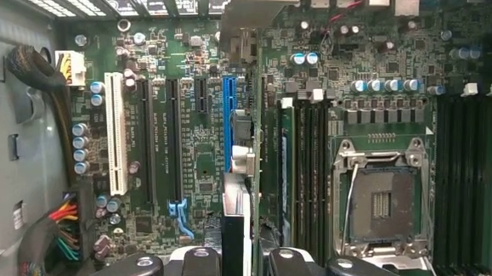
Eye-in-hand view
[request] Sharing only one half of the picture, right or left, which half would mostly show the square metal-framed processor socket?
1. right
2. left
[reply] 1
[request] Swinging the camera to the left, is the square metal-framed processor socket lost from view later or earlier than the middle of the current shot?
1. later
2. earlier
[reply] 2
